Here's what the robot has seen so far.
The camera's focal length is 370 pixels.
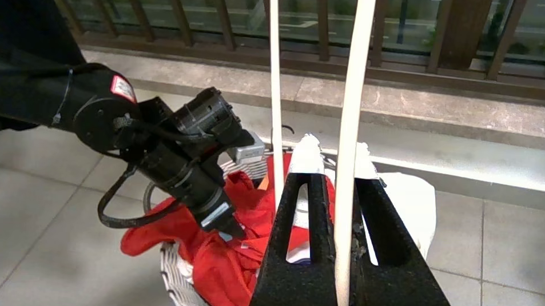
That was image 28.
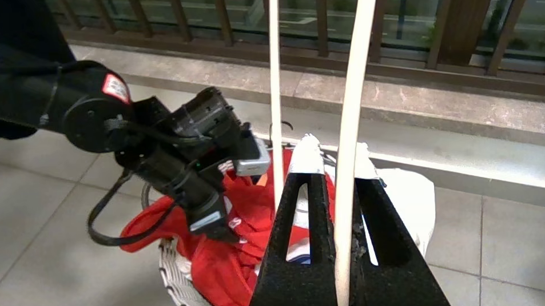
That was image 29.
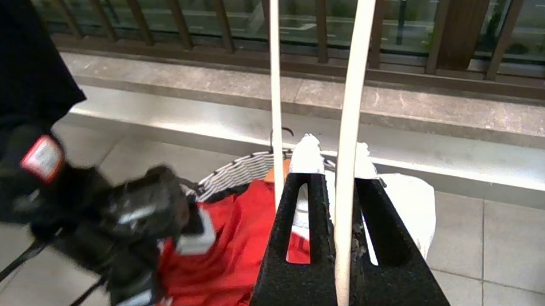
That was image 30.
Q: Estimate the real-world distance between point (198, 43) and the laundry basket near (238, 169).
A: About 45.6 centimetres apart.
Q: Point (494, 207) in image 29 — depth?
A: Estimated at 88.4 centimetres.
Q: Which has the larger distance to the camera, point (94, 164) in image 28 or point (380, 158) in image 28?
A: Point (94, 164) in image 28, it's more distant.
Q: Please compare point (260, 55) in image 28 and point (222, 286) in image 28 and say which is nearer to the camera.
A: Point (222, 286) in image 28, I think.
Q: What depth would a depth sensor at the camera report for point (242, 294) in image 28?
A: That's 55.4 centimetres.
